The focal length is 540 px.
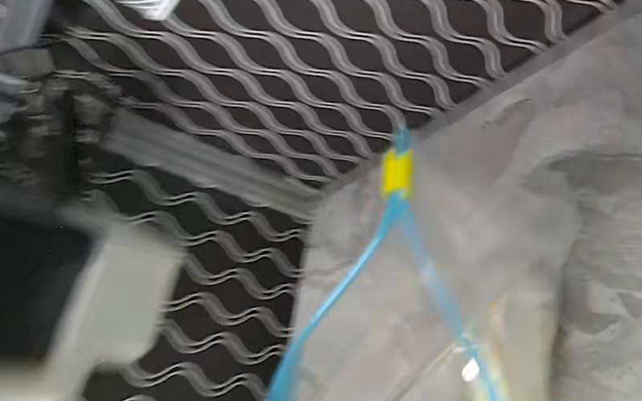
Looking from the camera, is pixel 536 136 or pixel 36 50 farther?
pixel 36 50

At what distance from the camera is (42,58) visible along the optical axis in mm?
567

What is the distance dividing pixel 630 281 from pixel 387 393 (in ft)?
0.89

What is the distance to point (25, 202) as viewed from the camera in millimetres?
137

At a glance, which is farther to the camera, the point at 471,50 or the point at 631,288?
the point at 471,50

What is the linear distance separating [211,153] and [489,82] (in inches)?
16.22

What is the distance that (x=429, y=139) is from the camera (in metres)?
0.61

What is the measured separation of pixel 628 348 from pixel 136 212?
24.50 inches

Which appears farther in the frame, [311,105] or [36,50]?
[311,105]

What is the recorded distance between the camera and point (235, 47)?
0.62 m

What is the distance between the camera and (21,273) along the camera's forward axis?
13.5 centimetres

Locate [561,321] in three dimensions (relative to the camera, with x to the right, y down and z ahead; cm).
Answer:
(17.8, 8.6, 37.9)

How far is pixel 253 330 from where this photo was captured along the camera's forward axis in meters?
0.80

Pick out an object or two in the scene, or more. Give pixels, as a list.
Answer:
- yellow slider (396, 171)

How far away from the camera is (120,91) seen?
2.370 feet

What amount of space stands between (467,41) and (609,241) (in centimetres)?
26.1

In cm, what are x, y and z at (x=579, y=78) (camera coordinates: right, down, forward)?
(22.6, -10.1, 42.9)

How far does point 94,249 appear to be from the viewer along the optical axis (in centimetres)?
13.9
